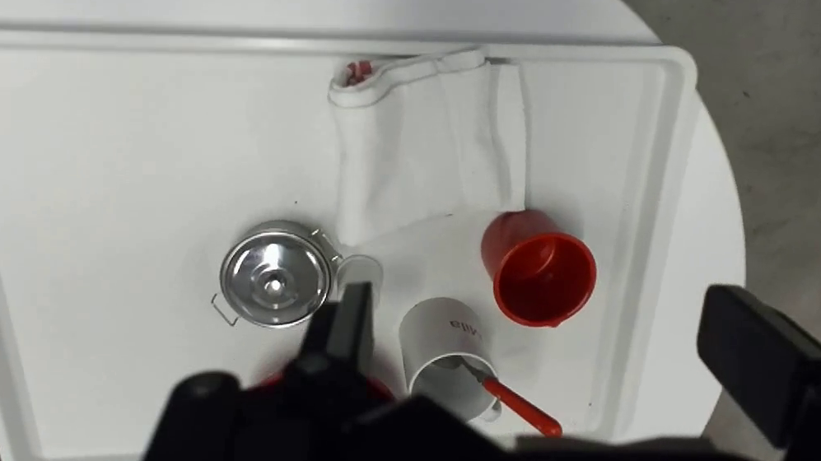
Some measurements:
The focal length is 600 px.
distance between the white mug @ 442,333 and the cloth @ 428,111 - 20 cm
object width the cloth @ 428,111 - 17 cm
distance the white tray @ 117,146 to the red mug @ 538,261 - 40 cm
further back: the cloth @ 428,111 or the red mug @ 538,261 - The red mug
